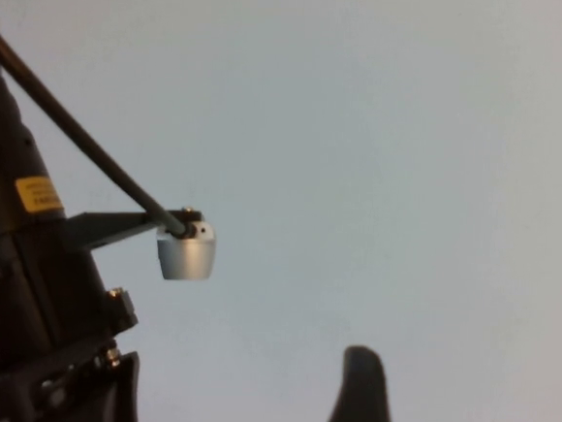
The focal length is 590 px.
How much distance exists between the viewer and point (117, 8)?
627 mm

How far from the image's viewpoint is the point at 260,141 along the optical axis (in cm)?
59.1

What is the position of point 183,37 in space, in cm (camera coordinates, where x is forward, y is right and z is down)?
(61.1, -9.9, -17.7)

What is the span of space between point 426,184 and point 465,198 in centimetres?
3.6

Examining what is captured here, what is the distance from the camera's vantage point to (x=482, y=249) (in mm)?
497

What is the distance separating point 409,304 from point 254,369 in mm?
178

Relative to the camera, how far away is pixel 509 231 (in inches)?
19.31

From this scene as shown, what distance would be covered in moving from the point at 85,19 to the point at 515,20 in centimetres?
42.7

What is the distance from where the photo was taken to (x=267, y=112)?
58.8cm

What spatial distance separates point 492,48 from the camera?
51.6 cm

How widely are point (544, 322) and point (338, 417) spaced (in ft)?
1.394

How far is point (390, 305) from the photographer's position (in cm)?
53.6

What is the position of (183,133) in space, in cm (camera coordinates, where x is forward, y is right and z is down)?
(61.3, -10.1, -8.0)

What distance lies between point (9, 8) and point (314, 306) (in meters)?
0.464

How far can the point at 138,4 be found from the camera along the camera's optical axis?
622 millimetres

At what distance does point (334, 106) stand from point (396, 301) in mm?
193

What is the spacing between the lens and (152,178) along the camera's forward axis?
62.1 cm

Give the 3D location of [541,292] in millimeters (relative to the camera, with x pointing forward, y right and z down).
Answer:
(466, 206, 65)
